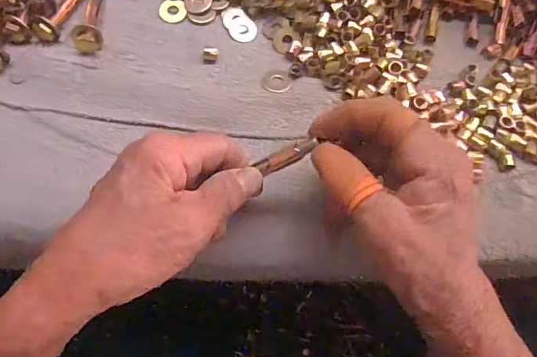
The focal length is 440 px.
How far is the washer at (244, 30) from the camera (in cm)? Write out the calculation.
Edge pixels: (227, 29), (257, 29)
Actual size ~ 2.2 cm
Apparent size = 257 - 227 = 30 px
Depth = focal length * actual size / apparent size = 440 * 2.2 / 30 = 32.3 cm
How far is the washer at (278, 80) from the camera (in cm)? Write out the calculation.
Edge pixels: (261, 81), (292, 81)
Actual size ~ 2.2 cm
Apparent size = 292 - 261 = 31 px
Depth = focal length * actual size / apparent size = 440 * 2.2 / 31 = 31.2 cm
